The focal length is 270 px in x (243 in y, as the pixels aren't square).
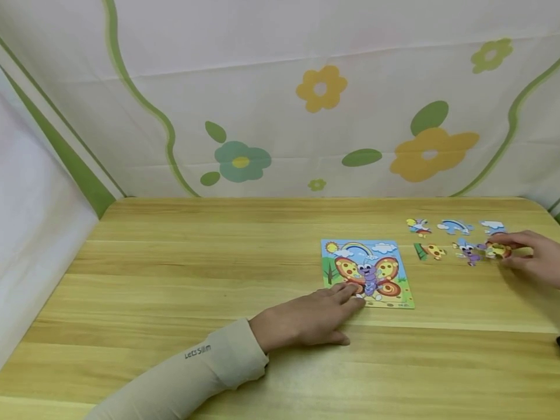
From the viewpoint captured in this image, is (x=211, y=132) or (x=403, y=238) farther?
(x=403, y=238)

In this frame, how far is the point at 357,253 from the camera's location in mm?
547

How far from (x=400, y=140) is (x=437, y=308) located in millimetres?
336

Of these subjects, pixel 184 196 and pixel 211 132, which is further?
pixel 184 196

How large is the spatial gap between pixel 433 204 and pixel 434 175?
7.7 cm

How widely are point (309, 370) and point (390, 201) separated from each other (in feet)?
1.416

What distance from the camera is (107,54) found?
403 millimetres

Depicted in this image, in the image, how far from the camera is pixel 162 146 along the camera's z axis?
1.805ft

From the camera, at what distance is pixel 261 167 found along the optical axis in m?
0.594

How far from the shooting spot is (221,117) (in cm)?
49.2

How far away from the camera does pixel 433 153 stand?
551 mm

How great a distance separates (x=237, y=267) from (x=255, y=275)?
0.041 metres

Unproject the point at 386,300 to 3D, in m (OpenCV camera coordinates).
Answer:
(0.182, 0.172, 0.474)

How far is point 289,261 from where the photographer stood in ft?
1.775

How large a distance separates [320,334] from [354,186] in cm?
38.3

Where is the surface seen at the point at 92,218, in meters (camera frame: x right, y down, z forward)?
(-0.441, 0.022, 0.612)

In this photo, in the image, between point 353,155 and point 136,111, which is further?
point 353,155

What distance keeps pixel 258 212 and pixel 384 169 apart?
0.295 metres

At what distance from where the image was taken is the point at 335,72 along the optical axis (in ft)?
1.396

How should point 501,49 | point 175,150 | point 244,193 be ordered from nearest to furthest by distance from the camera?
point 501,49 → point 175,150 → point 244,193

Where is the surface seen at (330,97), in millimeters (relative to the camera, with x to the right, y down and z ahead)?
(84, -209, 459)

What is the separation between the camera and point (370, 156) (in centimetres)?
56.2

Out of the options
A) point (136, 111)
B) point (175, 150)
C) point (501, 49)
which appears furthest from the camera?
point (175, 150)
